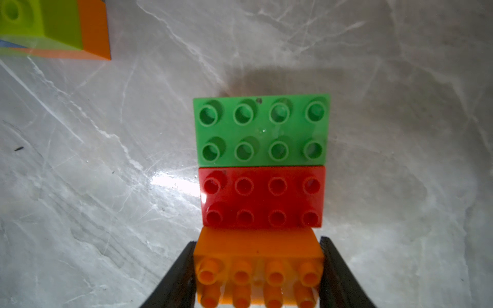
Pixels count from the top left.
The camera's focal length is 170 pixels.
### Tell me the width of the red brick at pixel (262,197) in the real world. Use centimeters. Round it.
3

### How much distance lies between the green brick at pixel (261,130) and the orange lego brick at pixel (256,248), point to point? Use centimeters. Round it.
5

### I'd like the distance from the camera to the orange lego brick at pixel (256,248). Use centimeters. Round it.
8

